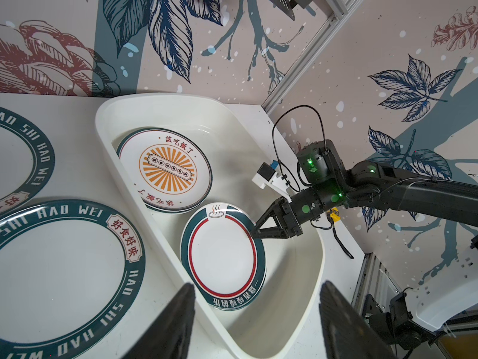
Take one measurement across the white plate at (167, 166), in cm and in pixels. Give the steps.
Actual span ≈ 18.1 cm
Edges: (146, 128), (190, 209)
Span in pixels = √((190 − 146)² + (209 − 128)²) = 92 px
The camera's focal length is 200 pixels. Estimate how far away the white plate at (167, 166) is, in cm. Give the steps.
Depth = focal length × actual span ÷ span in pixels = 200 × 18.1 ÷ 92 = 39.3 cm
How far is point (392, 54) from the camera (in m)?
0.628
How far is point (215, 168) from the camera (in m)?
0.513
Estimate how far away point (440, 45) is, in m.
0.560
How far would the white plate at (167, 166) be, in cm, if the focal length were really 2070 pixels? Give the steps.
Depth = focal length × actual span ÷ span in pixels = 2070 × 18.1 ÷ 92 = 407.2 cm
